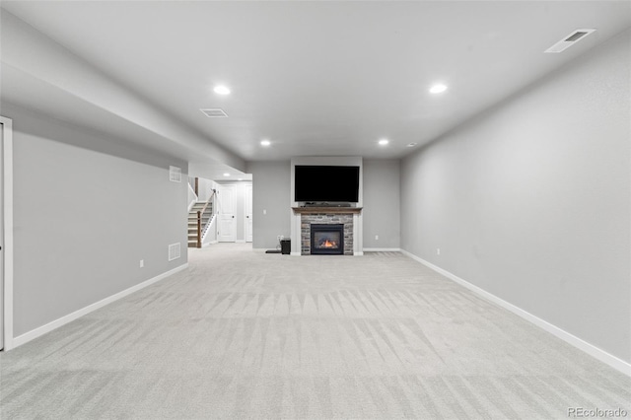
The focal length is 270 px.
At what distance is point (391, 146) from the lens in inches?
239

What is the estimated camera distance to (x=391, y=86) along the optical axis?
2.97 meters

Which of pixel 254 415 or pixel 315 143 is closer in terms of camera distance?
pixel 254 415

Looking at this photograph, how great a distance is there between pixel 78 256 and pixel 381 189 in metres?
6.82

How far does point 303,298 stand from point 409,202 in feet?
14.6

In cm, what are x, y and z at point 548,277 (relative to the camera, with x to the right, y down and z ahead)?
(240, 70, 275)

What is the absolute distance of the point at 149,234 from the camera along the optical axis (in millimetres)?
4555

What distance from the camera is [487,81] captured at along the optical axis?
2.88 m

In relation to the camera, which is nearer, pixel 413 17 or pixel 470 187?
pixel 413 17

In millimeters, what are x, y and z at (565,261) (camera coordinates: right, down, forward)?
(2400, 497, 2562)

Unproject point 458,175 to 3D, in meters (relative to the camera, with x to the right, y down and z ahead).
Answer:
(2.44, -0.59, 4.54)

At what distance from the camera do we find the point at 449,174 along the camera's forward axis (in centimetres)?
490

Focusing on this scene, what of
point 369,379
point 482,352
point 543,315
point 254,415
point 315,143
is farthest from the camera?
point 315,143

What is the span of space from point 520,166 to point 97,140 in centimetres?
530

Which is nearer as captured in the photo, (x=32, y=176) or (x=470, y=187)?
(x=32, y=176)

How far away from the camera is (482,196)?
3877mm

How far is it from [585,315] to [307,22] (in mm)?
3393

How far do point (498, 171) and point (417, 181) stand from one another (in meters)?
2.95

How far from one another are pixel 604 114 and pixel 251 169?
23.9 ft

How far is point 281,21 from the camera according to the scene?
6.33ft

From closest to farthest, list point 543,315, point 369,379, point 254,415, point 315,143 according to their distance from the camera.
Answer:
1. point 254,415
2. point 369,379
3. point 543,315
4. point 315,143

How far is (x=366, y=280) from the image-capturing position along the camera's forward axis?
4734mm

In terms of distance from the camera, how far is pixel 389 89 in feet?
10.0
